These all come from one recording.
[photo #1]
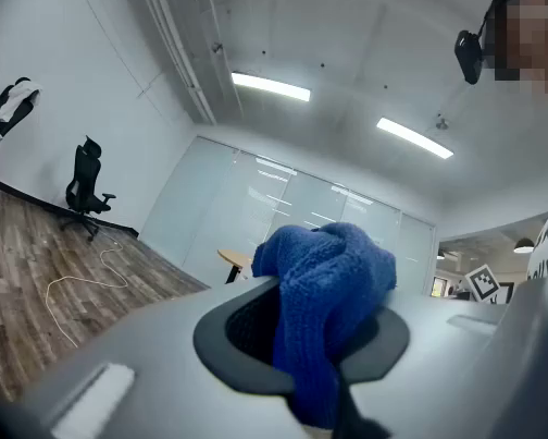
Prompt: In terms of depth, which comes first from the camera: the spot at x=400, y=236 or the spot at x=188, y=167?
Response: the spot at x=400, y=236

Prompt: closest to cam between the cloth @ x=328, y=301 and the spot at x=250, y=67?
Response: the cloth @ x=328, y=301

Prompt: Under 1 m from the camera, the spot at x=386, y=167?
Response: no

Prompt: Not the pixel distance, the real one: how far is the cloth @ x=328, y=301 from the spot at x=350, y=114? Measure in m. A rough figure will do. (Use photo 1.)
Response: about 3.3 m

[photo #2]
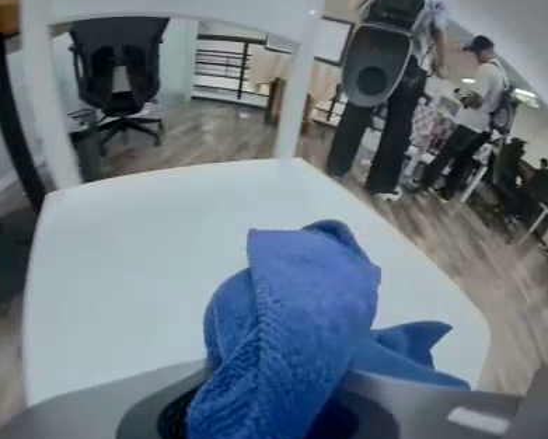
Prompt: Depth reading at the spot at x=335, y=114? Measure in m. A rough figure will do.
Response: about 3.0 m

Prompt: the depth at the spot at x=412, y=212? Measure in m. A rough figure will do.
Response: about 1.4 m

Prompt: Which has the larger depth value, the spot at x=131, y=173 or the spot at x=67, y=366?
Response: the spot at x=131, y=173

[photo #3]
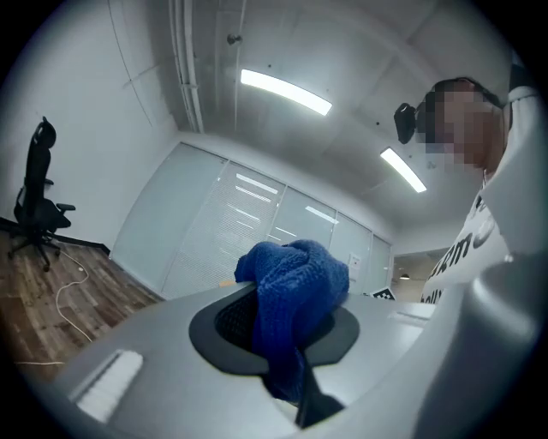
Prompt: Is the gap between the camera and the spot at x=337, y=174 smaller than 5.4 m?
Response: yes

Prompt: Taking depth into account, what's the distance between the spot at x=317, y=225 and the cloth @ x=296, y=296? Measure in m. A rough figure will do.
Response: about 2.2 m

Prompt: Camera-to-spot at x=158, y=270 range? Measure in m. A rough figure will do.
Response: about 1.4 m

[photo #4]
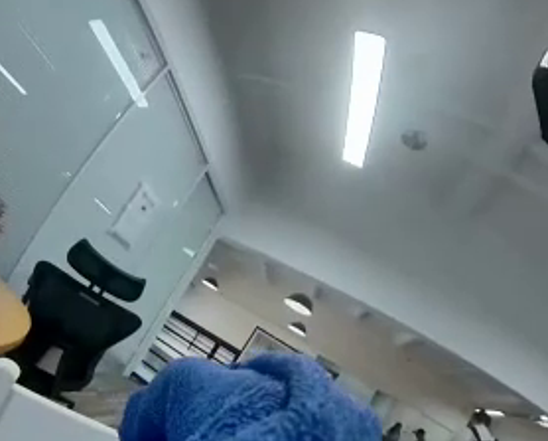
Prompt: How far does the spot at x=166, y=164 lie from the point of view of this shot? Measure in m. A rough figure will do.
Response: about 2.4 m

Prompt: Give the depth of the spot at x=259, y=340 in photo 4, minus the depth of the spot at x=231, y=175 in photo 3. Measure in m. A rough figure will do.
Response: 0.5 m

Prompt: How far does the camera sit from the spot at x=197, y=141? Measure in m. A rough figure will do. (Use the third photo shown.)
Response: about 2.0 m

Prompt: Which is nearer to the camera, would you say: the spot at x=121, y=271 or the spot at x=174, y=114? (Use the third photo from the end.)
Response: the spot at x=121, y=271

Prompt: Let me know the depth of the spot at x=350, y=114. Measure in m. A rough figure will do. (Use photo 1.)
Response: about 2.4 m

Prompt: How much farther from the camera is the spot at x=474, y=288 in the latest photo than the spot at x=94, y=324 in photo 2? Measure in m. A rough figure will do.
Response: 2.9 m

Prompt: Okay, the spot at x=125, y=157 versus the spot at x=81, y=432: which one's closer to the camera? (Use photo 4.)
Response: the spot at x=81, y=432

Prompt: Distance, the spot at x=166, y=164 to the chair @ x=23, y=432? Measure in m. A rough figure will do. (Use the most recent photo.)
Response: about 2.4 m

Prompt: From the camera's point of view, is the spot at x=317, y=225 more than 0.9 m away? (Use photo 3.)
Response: yes

